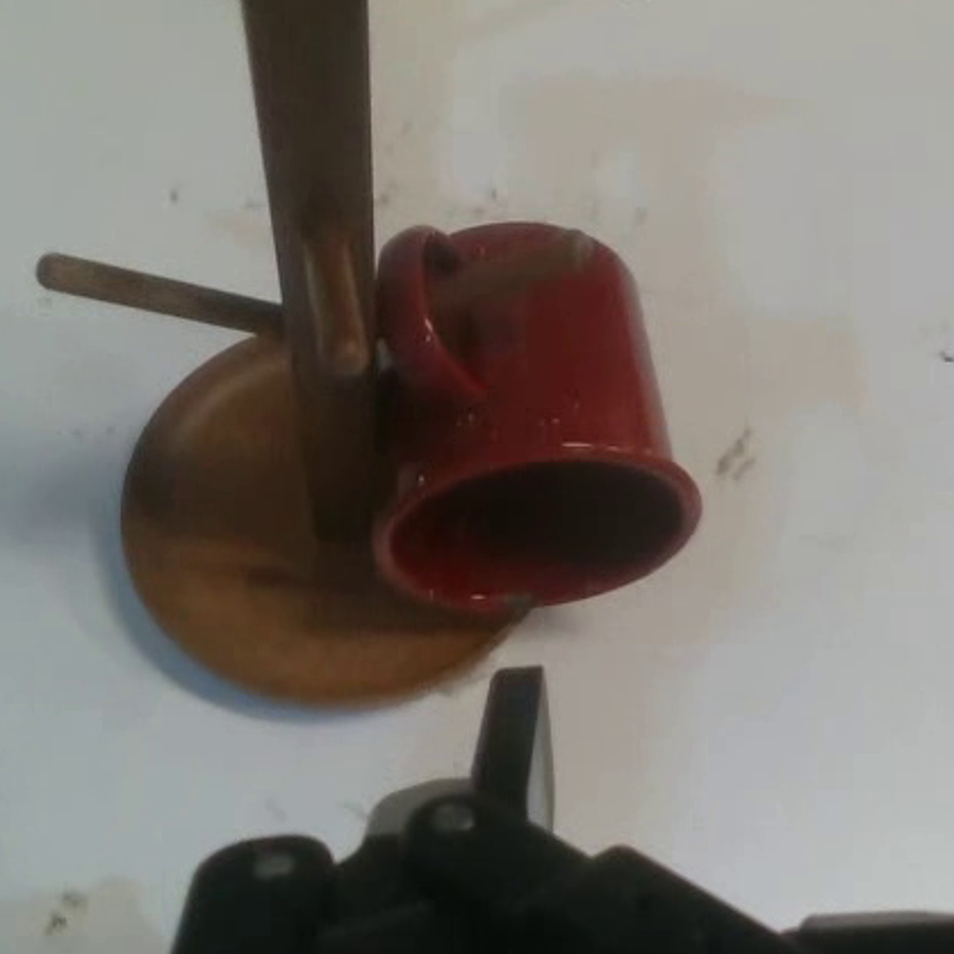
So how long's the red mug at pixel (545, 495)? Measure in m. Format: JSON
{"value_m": 0.127}
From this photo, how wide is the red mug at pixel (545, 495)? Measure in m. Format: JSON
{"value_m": 0.080}
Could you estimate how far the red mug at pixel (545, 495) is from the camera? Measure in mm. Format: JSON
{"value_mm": 474}
